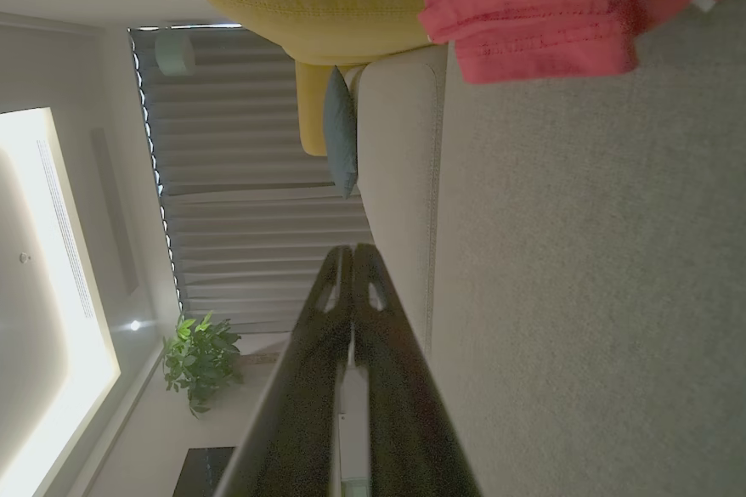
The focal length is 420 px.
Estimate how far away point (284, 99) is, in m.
3.725
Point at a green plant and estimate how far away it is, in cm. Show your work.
Position in the image: (199, 360)
Opposite edges: (166, 387), (230, 331)
Apparent size = √((230 - 166)² + (387 - 331)²) = 85 px
Physical size ≈ 75.2 cm
Depth = focal length × physical size / apparent size = 420 × 75.2 / 85 = 371.6 cm
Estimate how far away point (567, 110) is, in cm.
19.4
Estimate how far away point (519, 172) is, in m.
0.240
